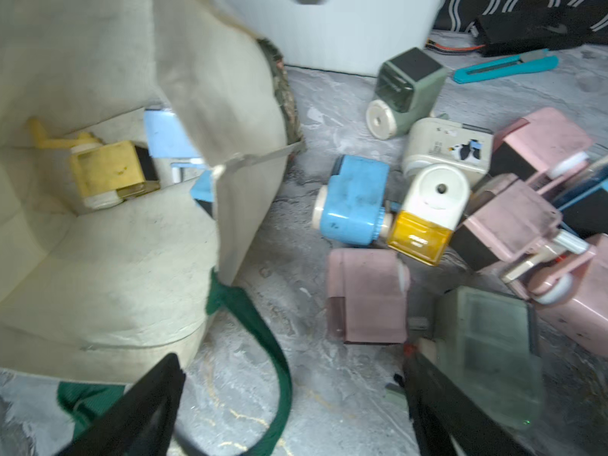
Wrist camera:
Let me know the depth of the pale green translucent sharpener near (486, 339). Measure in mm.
205 mm
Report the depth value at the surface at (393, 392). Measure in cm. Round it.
24 cm
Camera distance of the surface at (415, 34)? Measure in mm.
330 mm
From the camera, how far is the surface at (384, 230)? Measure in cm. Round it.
26 cm
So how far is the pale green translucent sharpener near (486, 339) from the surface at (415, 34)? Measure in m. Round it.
0.34 m
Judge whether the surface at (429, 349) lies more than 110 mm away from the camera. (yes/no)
Yes
